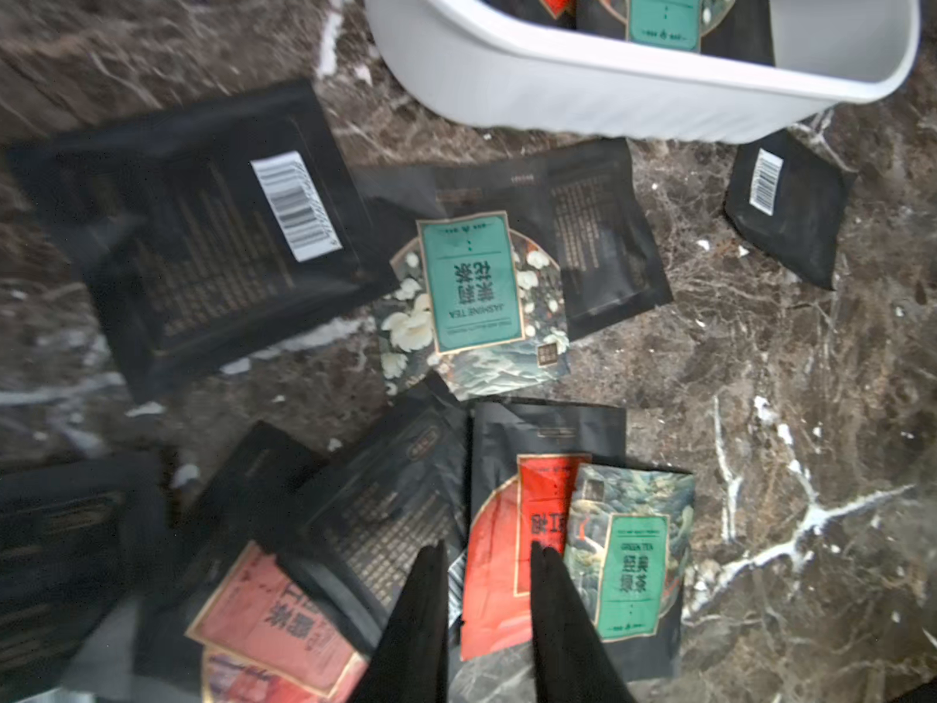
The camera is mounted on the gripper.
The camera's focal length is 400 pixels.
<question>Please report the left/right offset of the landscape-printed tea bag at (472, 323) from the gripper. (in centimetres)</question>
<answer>left 1.1 cm</answer>
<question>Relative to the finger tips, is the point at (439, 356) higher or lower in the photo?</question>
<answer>higher</answer>
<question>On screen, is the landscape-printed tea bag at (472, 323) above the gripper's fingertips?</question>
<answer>yes</answer>
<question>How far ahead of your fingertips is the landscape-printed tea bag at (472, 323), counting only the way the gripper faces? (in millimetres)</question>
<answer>roughly 81 mm</answer>
